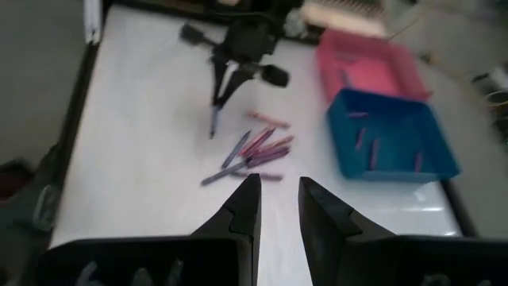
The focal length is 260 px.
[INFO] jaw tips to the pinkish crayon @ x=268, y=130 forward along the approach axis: 383mm
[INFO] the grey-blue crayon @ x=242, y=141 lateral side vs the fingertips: left
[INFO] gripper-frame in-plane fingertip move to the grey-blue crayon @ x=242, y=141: 37mm to the left / 106mm down
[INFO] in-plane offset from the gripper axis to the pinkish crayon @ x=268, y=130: 12mm to the right / 97mm down
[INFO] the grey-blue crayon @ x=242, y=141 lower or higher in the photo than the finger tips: higher
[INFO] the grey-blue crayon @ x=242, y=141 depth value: 471mm
